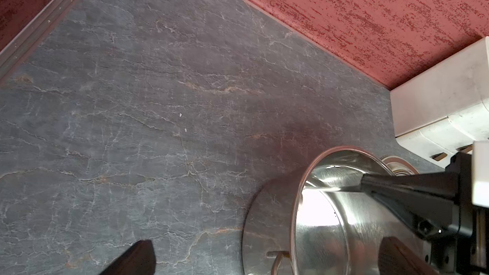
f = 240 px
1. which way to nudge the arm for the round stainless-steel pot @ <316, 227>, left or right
right
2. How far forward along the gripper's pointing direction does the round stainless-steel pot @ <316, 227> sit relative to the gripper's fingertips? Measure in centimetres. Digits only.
27.0
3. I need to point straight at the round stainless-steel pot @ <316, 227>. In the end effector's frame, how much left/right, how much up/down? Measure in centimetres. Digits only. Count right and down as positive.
[10.3, 31.8]
